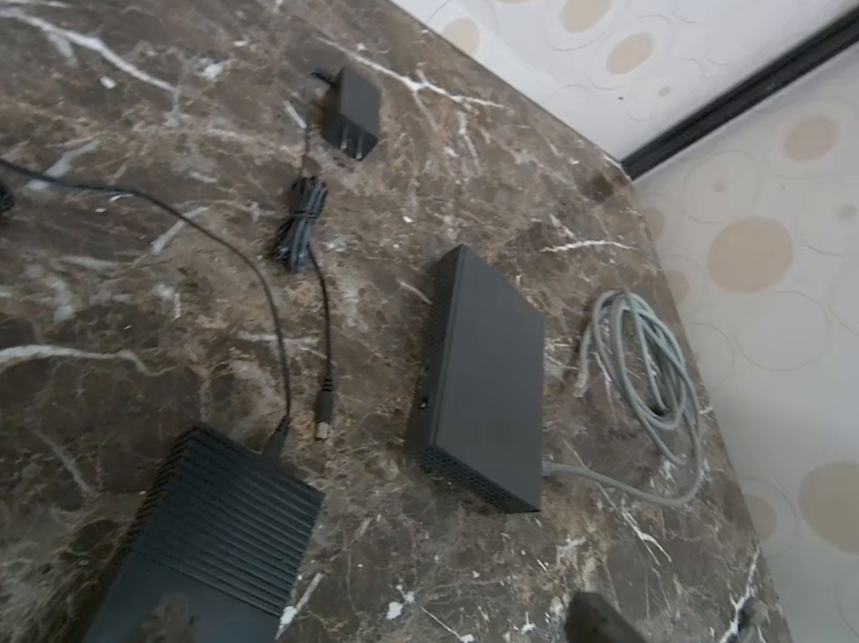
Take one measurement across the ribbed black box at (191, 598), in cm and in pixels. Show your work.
True size ≈ 6.5 cm
Edges: (120, 565), (275, 637)
Size in the image = √((275 - 120)² + (637 - 565)²) = 171 px
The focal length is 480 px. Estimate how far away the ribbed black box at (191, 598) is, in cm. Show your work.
Depth = focal length · true size / size in the image = 480 · 6.5 / 171 = 18.2 cm
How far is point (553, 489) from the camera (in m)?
0.377
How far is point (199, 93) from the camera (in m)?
0.286
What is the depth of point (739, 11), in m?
0.599
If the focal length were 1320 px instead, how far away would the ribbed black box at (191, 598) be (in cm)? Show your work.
Depth = focal length · true size / size in the image = 1320 · 6.5 / 171 = 50.2 cm
